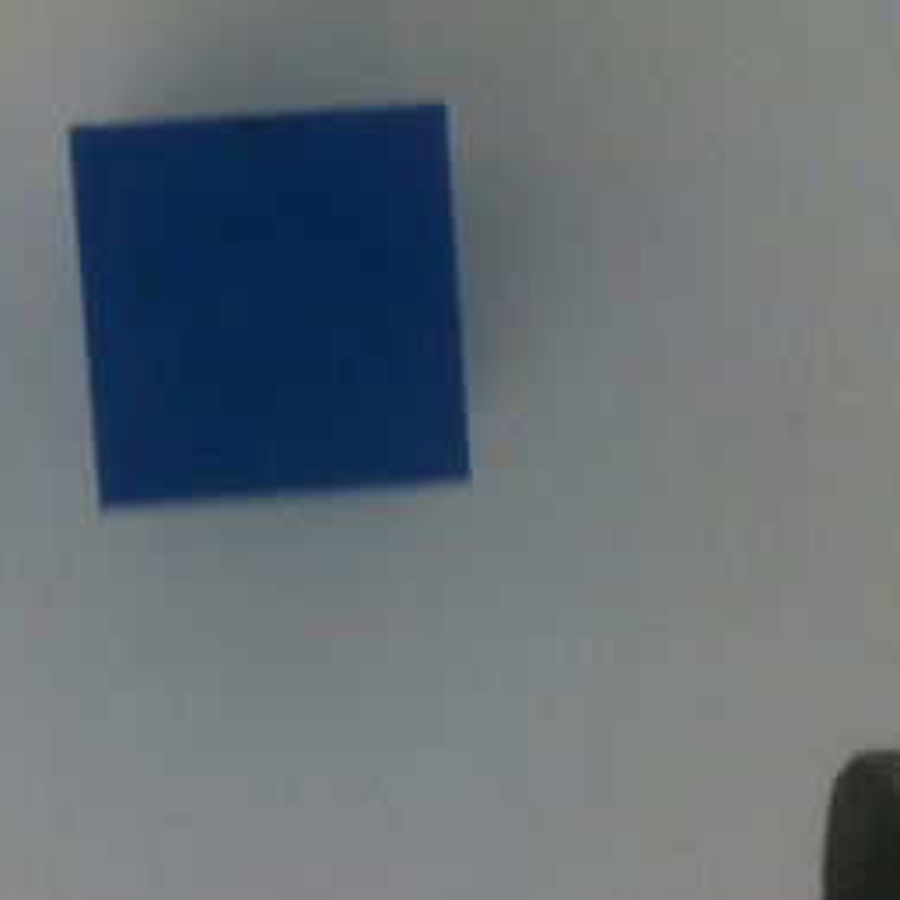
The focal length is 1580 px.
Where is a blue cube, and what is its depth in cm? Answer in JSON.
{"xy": [271, 271], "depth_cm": 20.8}
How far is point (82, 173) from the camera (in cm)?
20.7
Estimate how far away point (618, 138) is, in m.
0.262
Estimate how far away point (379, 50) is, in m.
0.260
